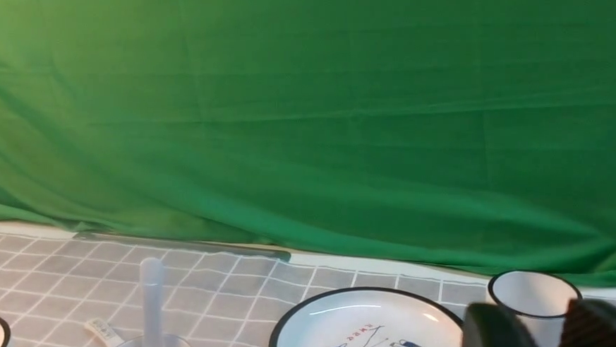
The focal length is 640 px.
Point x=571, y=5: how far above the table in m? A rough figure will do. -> 0.29
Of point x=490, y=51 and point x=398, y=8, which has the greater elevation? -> point x=398, y=8
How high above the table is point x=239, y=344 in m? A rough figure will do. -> 0.00
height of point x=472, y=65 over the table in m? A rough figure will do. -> 0.23
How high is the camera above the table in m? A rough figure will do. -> 0.40
